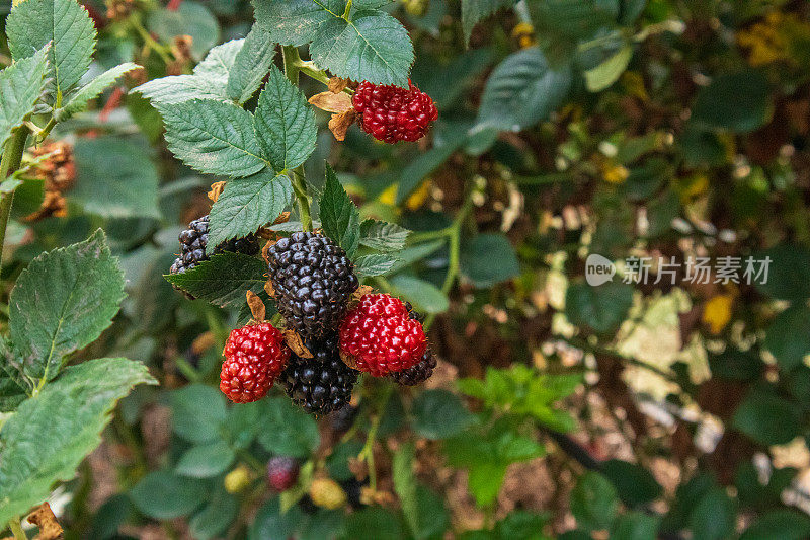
Q1. Estimate the green stem @ (298, 172)'s real width, not how big it looks in the image.
A1. Approx. 3 millimeters

Q2. Estimate the green leaf @ (63, 304)'s real width, not how big it looks in the image.
A2. Approx. 25 millimeters

Q3. Estimate the ripe black blackberry @ (311, 283)'s real width, not how big it looks in the image.
A3. Approx. 23 millimeters

